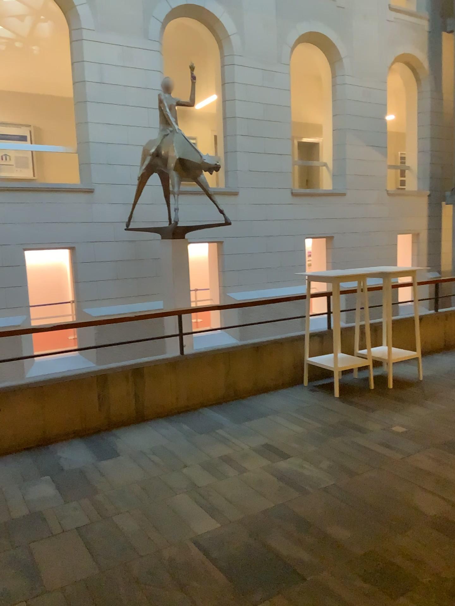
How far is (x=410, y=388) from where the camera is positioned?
500 centimetres

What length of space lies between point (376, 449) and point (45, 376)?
8.68ft

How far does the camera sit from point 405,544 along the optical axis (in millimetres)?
2500

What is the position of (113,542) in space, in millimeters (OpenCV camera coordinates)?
(-586, 1278, 2617)

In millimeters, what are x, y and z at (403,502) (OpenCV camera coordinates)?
(1010, 1178, 2883)

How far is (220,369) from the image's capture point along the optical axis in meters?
4.88

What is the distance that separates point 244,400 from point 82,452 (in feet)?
5.72

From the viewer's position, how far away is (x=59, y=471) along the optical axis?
3.44m

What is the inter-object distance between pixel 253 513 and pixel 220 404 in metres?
2.01

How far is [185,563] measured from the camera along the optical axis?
241 cm

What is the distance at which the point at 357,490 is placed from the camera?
3037 millimetres

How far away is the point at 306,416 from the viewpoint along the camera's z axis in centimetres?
435

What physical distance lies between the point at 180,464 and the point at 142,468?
0.85 feet

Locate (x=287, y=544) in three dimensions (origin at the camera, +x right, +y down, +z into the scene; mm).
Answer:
(303, 1248, 2531)

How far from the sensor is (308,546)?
2.51 m

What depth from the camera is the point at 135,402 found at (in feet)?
14.5

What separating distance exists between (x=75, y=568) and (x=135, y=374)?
210 cm
